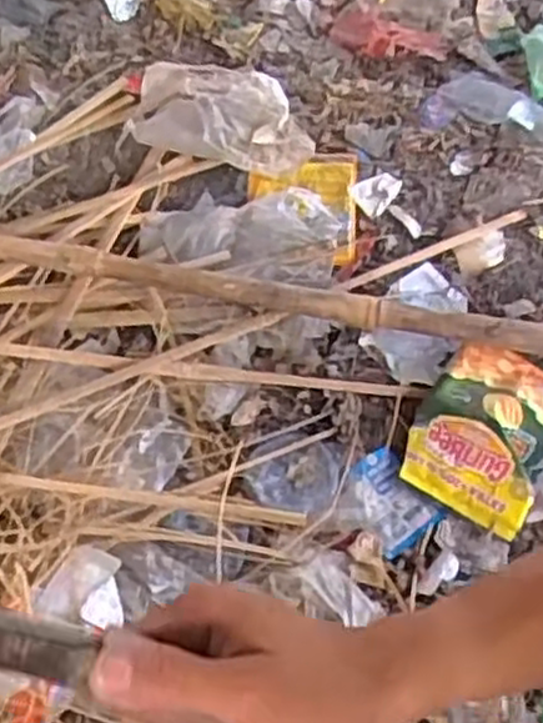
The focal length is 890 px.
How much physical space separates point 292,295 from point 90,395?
0.740 feet

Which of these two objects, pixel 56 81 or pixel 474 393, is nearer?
pixel 474 393

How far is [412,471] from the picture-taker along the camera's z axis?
870 millimetres

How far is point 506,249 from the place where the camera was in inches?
39.09

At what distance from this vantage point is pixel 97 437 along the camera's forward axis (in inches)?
34.48

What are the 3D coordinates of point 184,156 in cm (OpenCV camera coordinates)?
(-10.2, -23.8, 102.6)

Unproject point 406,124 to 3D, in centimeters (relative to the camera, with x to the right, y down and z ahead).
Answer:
(16.7, -29.3, 108.6)

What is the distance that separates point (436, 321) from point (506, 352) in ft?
0.264

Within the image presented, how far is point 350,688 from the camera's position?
0.380 meters

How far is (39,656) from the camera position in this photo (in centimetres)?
36.3

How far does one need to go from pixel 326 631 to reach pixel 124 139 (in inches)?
30.40

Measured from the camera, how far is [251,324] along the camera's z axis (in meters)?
0.923

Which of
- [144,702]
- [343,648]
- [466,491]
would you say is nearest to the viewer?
[144,702]

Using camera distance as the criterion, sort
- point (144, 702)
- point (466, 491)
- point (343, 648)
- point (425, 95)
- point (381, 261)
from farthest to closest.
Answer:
point (425, 95) → point (381, 261) → point (466, 491) → point (343, 648) → point (144, 702)

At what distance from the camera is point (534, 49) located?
1.102 m

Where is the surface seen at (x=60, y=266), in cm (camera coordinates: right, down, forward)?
(-22.1, -10.0, 93.4)

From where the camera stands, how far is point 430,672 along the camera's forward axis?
392mm

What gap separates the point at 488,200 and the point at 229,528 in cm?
48.2

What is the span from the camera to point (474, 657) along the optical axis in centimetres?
39.6

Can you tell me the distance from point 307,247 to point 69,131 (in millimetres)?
336

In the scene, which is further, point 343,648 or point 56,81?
point 56,81

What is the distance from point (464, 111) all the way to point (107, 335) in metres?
0.522

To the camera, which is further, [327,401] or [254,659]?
[327,401]
